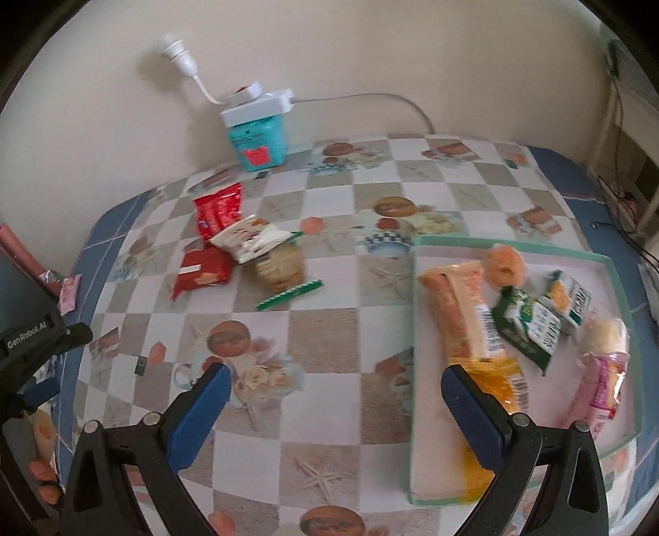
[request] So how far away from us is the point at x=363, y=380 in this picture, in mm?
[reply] It's 201 mm away.
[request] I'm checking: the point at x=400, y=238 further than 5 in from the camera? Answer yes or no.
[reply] Yes.
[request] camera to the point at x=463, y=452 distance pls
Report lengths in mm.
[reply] I'd say 141 mm.
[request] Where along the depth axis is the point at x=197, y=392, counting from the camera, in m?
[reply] Estimated at 0.078 m.
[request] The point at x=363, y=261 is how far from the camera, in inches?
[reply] Approximately 10.3 in.
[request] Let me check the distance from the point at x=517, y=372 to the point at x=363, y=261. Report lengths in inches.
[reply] 7.2 in
